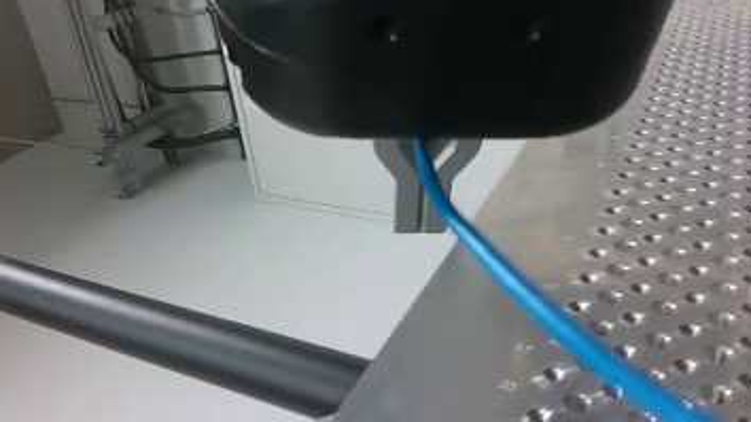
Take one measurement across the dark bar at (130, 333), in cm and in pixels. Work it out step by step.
Real size ≈ 2.8 cm
Edge pixels: (125, 353), (141, 298)
Size in the image = √((141 - 125)² + (353 - 298)²) = 57 px
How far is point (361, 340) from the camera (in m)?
1.258
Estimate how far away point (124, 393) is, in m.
1.186
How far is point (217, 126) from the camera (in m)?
2.044
